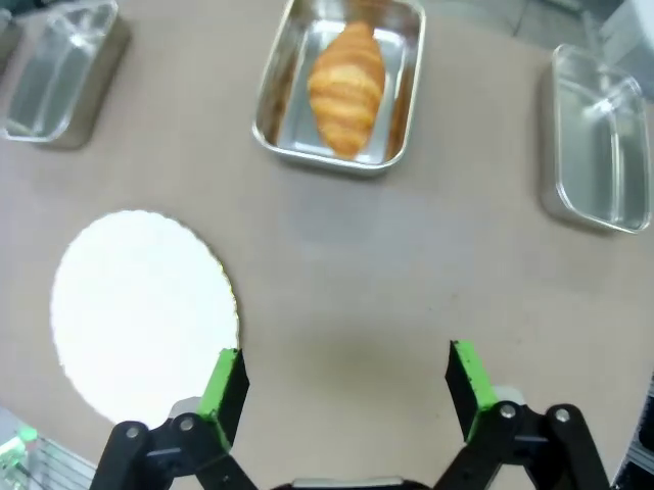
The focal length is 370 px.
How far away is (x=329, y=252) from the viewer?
12.91 inches

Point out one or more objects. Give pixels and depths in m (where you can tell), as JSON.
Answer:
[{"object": "plate", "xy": [143, 306], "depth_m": 0.324}, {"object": "container", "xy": [273, 119], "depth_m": 0.320}, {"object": "bread", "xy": [346, 87]}]

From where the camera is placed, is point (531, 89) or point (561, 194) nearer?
point (561, 194)

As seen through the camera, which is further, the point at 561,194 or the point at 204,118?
the point at 204,118

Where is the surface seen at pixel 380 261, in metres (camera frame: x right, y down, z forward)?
(0.047, 0.008, 0.325)

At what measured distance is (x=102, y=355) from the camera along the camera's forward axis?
0.322 m

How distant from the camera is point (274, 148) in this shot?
0.281 metres

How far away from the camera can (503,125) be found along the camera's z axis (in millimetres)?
328

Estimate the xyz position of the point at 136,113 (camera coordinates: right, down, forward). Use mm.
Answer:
(-209, -151, 345)

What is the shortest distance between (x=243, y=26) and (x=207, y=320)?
313mm

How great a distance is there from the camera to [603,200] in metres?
0.320

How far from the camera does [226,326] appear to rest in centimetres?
31.3

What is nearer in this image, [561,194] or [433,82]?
[561,194]

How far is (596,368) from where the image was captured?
0.309 meters

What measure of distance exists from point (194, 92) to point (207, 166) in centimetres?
8.8

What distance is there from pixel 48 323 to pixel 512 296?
50.1cm

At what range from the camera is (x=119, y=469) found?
0.247 ft

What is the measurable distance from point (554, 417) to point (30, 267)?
49.5cm
